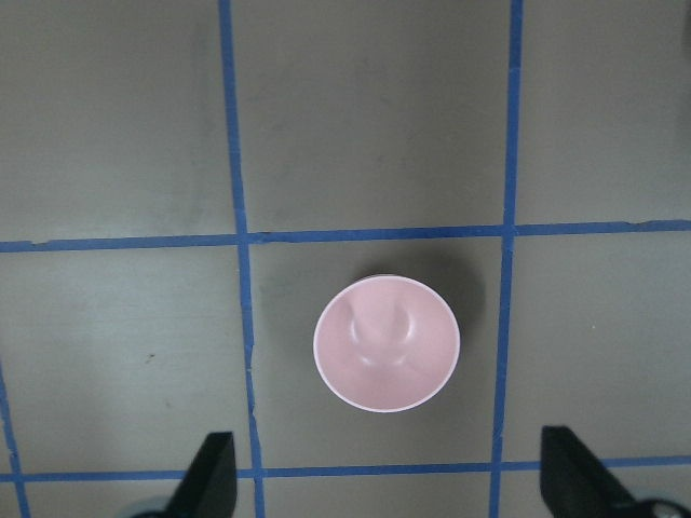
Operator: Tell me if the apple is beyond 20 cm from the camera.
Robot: I can't tell, because I don't see any apple.
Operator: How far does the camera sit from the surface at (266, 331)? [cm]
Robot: Close to 46.8 cm.
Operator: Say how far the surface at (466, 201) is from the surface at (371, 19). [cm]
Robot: 17.0 cm
